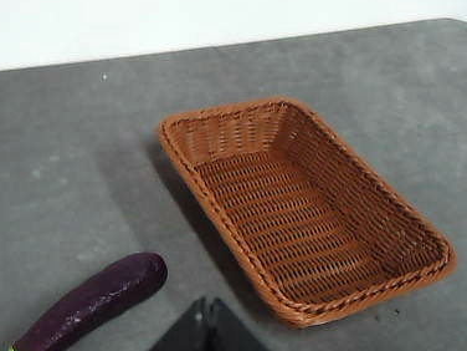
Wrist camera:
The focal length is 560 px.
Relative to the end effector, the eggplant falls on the left.
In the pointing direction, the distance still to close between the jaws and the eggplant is 28.2 cm.
